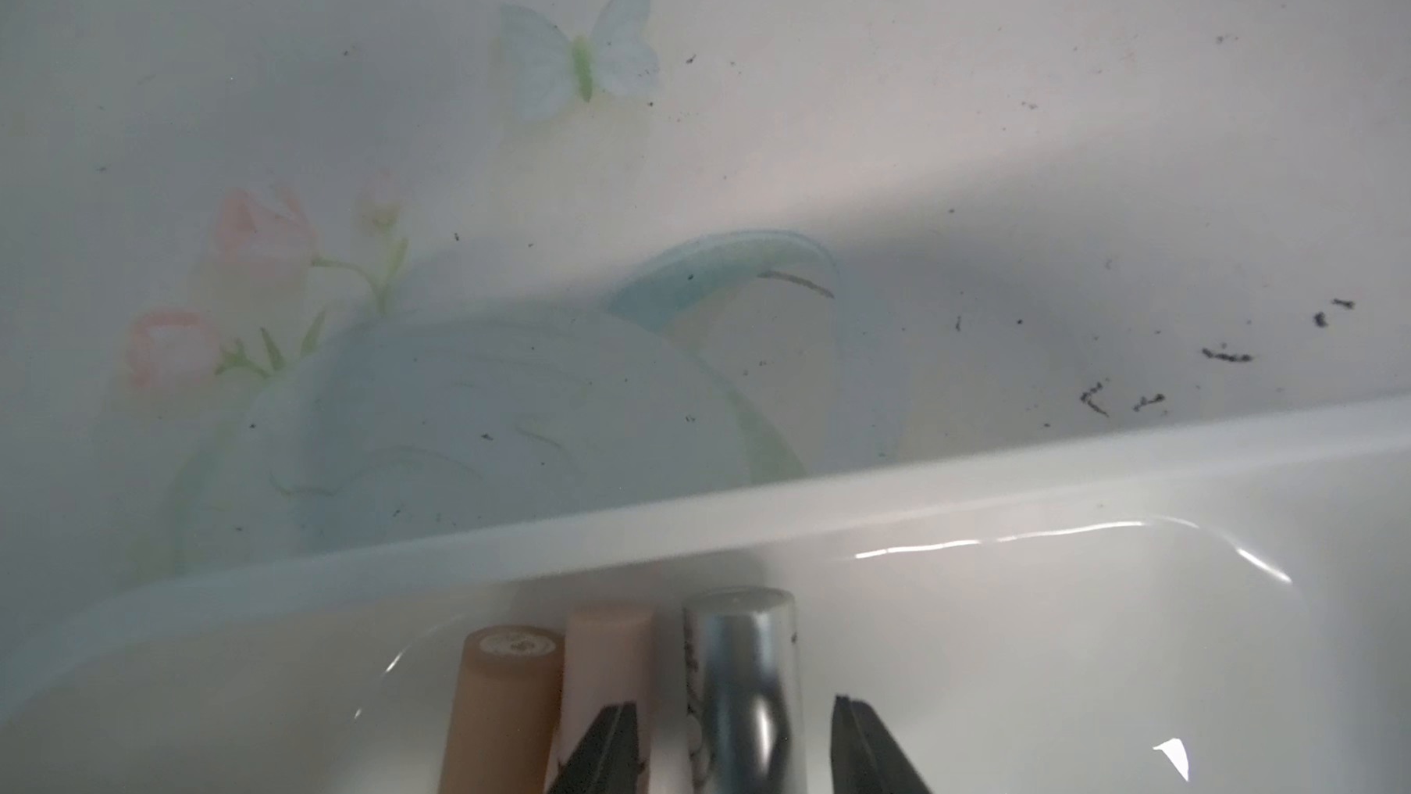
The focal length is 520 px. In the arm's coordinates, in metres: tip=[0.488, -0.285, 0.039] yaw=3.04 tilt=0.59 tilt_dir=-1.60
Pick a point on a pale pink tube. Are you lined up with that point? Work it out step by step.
Pale pink tube: pixel (603, 660)
Spot straight below the gripper: (733, 711)
Error right in the image ≈ -0.026 m
Error up in the image ≈ 0.006 m
Image right, in the arm's axes = (cos(yaw), sin(yaw)) = (cos(3.04), sin(3.04)) = (-0.995, 0.101)
Image up, in the arm's axes = (-sin(yaw), cos(yaw)) = (-0.101, -0.995)
Move = error right * image right + error up * image up = -0.026 * (-0.995, 0.101) + 0.006 * (-0.101, -0.995) = (0.025, -0.009) m
Goal = tip + move = (0.488, -0.285) + (0.025, -0.009) = (0.513, -0.294) m
Length of the move = sqrt(0.025^2 + (-0.009)^2) = 0.027 m
Lined up (within 0.02 m)? 0.027 >= 0.02, so no
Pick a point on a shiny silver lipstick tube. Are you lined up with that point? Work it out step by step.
Shiny silver lipstick tube: pixel (741, 692)
Spot straight below the gripper: (733, 711)
Error right in the image ≈ 0.002 m
Error up in the image ≈ 0.005 m
Image right, in the arm's axes = (cos(yaw), sin(yaw)) = (cos(3.04), sin(3.04)) = (-0.995, 0.101)
Image up, in the arm's axes = (-sin(yaw), cos(yaw)) = (-0.101, -0.995)
Move = error right * image right + error up * image up = 0.002 * (-0.995, 0.101) + 0.005 * (-0.101, -0.995) = (-0.002, -0.005) m
Goal = tip + move = (0.488, -0.285) + (-0.002, -0.005) = (0.486, -0.290) m
Length of the move = sqrt((-0.002)^2 + (-0.005)^2) = 0.005 m
Lined up (within 0.02 m)? 0.005 < 0.02, so yes
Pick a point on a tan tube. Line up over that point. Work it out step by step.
Tan tube: pixel (493, 725)
Spot straight below the gripper: (733, 711)
Error right in the image ≈ -0.048 m
Error up in the image ≈ -0.006 m
Image right, in the arm's axes = (cos(yaw), sin(yaw)) = (cos(3.04), sin(3.04)) = (-0.995, 0.101)
Image up, in the arm's axes = (-sin(yaw), cos(yaw)) = (-0.101, -0.995)
Move = error right * image right + error up * image up = -0.048 * (-0.995, 0.101) + (-0.006) * (-0.101, -0.995) = (0.048, 0.001) m
Goal = tip + move = (0.488, -0.285) + (0.048, 0.001) = (0.536, -0.284) m
Length of the move = sqrt(0.048^2 + 0.001^2) = 0.048 m
Lined up before the move (within 0.02 m)? 0.048 >= 0.02, so no
